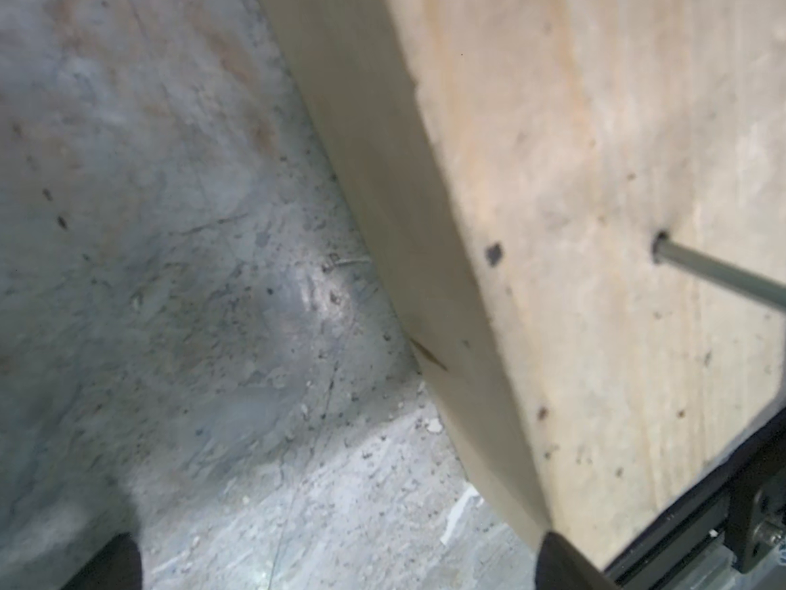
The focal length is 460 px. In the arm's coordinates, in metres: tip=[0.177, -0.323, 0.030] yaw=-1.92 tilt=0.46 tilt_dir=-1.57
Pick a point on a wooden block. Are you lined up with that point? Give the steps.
Wooden block: pixel (546, 45)
Where the gripper would land: (301, 484)
Gap right in the image ≈ 0.020 m
Gap up in the image ≈ 0.088 m
Image right, in the arm's axes = (cos(yaw), sin(yaw)) = (cos(-1.92), sin(-1.92)) = (-0.342, -0.940)
Image up, in the arm's axes = (-sin(yaw), cos(yaw)) = (0.940, -0.342)
Move = gap right × image right + gap up × image up = 0.020 × (-0.342, -0.940) + 0.088 × (0.940, -0.342) = (0.076, -0.049) m
Goal = tip + move = (0.177, -0.323) + (0.076, -0.049) = (0.253, -0.372) m
Distance to move = √(0.076² + (-0.049)²) = 0.090 m
Lined up (within 0.02 m)? 0.090 ≥ 0.02, so no
